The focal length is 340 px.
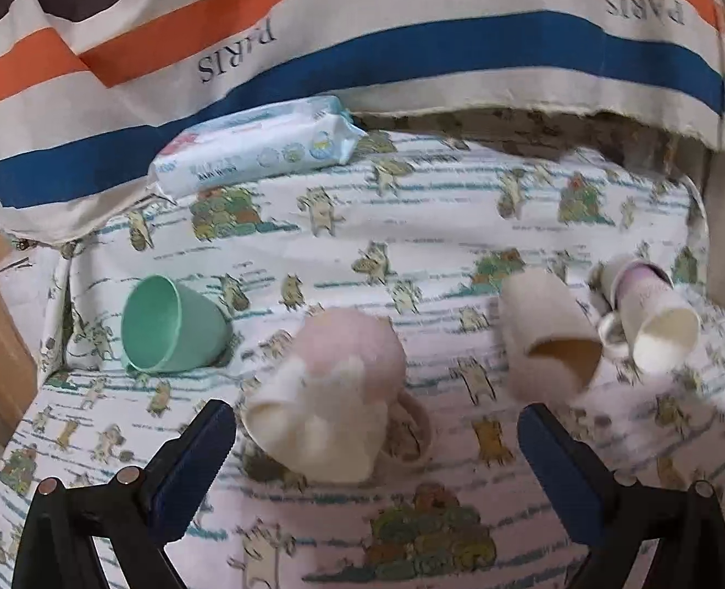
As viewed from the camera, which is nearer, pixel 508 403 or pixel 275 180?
pixel 508 403

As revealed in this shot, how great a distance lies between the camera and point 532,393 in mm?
237

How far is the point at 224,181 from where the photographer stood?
29.3cm

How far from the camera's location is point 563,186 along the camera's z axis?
0.320m

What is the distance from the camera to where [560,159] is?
0.354 m

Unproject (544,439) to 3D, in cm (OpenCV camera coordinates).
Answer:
(5.4, 4.3, 8.3)

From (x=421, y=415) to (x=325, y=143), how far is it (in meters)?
0.247

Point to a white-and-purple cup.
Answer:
(656, 318)

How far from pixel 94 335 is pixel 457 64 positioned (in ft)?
1.723

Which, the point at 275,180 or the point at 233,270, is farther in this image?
the point at 233,270

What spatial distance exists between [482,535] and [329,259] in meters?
0.284

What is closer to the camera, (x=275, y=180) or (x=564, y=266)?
(x=275, y=180)

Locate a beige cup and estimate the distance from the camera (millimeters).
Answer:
(546,334), 208 millimeters

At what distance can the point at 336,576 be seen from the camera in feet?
0.459

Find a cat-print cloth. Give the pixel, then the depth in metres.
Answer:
(430, 570), 0.139 metres

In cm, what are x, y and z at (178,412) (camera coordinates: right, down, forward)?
(-16.5, 10.4, 25.6)

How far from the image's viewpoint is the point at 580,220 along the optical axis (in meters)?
0.342

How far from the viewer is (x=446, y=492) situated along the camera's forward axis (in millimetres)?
183

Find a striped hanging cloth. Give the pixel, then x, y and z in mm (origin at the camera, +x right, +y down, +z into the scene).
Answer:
(375, 21), at (11, -285, 267)

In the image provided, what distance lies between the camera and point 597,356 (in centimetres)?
20.5

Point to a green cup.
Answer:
[169,327]

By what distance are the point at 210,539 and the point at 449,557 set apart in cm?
14.7
